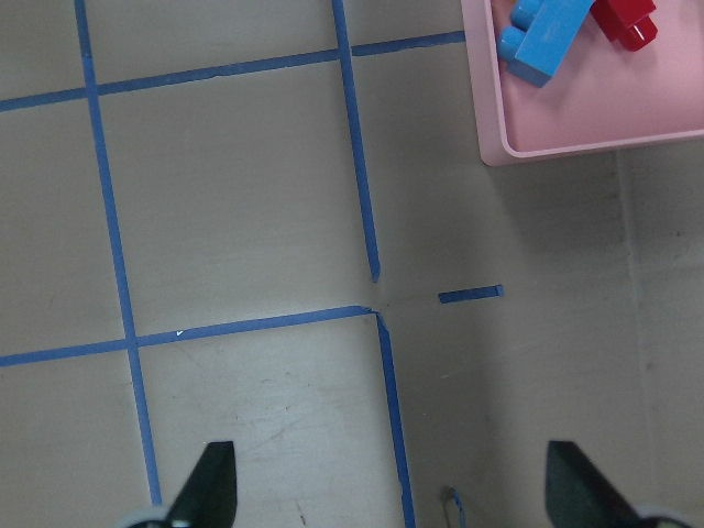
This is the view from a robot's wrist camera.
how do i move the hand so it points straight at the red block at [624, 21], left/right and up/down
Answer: 22 centimetres to the right; 23 centimetres up.
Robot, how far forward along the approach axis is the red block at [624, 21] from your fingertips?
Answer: About 30 centimetres.
